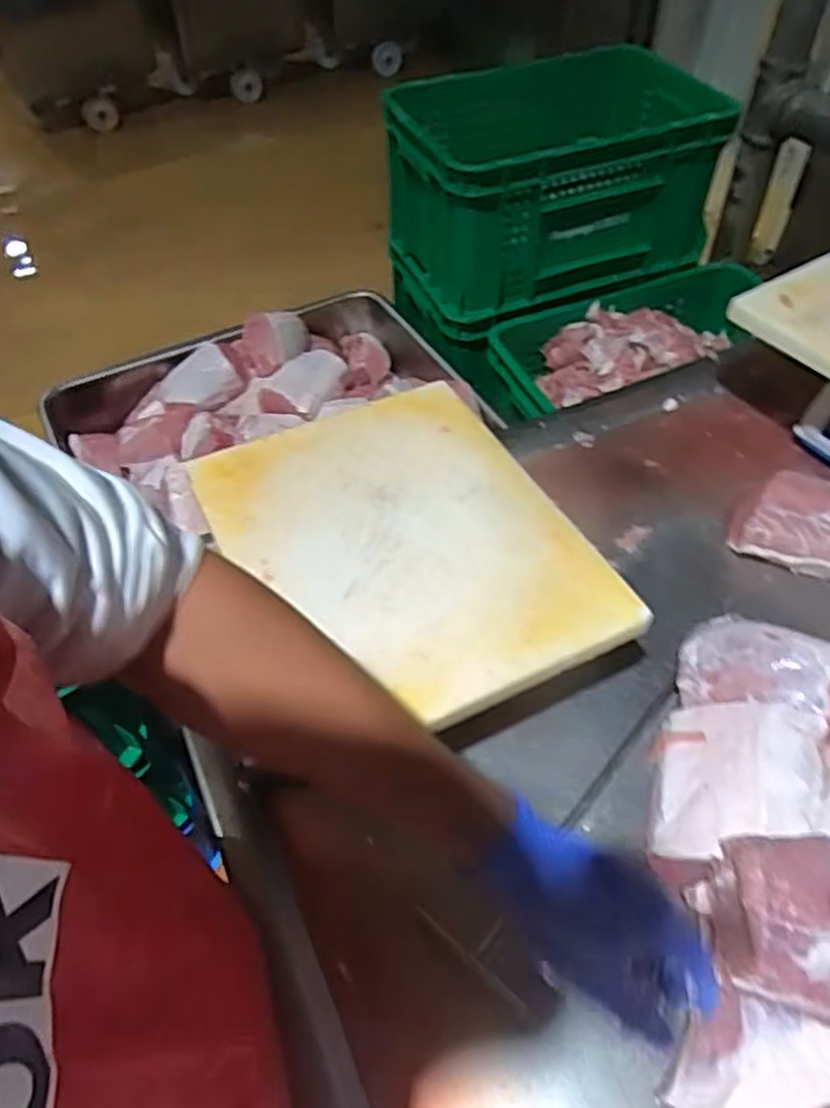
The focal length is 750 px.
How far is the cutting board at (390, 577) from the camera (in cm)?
69.6
